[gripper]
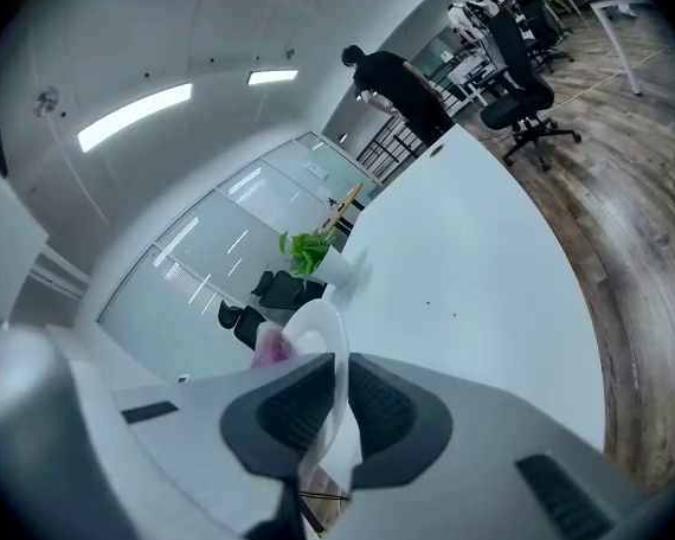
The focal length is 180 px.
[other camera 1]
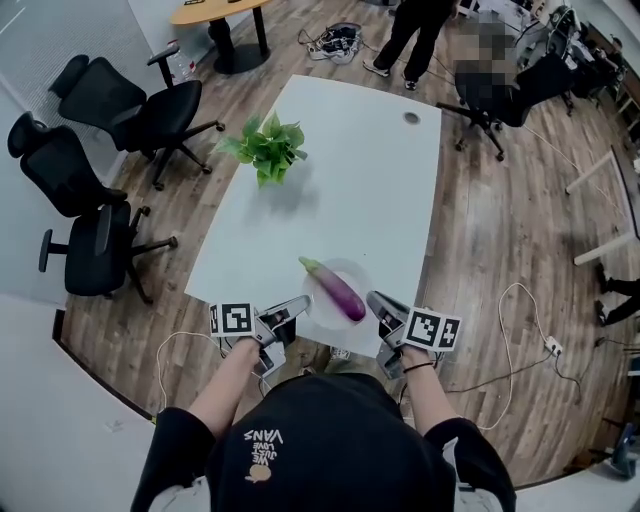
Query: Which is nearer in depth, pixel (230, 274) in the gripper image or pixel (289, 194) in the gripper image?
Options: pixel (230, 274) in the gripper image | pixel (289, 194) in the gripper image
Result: pixel (230, 274) in the gripper image
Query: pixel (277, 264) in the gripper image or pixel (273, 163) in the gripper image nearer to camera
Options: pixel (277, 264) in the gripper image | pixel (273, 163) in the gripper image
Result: pixel (277, 264) in the gripper image
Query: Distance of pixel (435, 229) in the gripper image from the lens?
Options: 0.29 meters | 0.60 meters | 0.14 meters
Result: 0.29 meters
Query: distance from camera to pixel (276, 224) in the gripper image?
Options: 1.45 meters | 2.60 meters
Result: 2.60 meters
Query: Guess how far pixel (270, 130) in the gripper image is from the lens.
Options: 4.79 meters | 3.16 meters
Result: 3.16 meters
